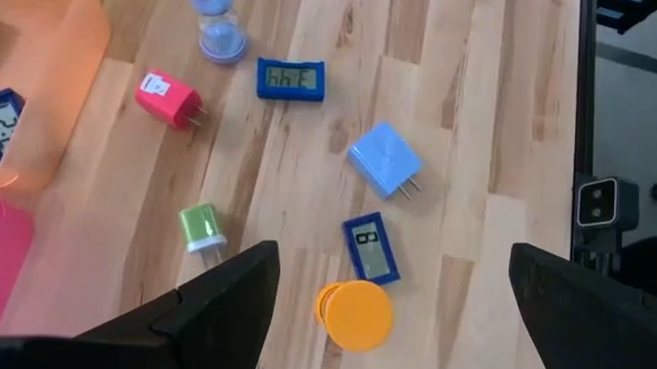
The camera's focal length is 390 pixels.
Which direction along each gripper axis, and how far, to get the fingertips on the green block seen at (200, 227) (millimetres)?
In the gripper frame, the offset from the fingertips to the green block seen at (200, 227) is 136 mm to the left, 69 mm down and 180 mm forward.
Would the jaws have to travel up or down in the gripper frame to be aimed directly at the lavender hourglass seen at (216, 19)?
To aim directly at the lavender hourglass seen at (216, 19), the end effector must shift, in its own frame, up.
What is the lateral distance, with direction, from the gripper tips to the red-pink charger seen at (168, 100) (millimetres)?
It's 168 mm to the left.
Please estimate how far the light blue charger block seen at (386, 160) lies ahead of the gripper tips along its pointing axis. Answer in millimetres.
Something like 237 mm.
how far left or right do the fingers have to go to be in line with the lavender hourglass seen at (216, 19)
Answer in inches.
Estimate: 5.0 in to the left.
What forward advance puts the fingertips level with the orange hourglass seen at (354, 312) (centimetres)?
Looks like 10.6 cm.
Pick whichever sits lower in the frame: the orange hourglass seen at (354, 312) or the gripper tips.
The orange hourglass seen at (354, 312) is lower in the frame.
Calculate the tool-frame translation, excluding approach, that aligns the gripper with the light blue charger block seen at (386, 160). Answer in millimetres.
You'd move 14 mm to the right and 29 mm down.
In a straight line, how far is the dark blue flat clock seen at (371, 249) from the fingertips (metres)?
It's 0.231 m.
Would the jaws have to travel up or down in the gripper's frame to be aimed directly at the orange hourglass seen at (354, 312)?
For pointing at the orange hourglass seen at (354, 312), the required vertical shift in gripper coordinates is down.
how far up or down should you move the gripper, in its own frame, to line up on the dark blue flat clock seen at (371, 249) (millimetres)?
The up/down offset of the dark blue flat clock seen at (371, 249) from the tool axis, in the tool frame, is 102 mm down.
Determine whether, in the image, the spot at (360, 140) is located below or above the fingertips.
In the image, the spot at (360, 140) is above the fingertips.
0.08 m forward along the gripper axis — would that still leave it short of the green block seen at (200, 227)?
Yes.
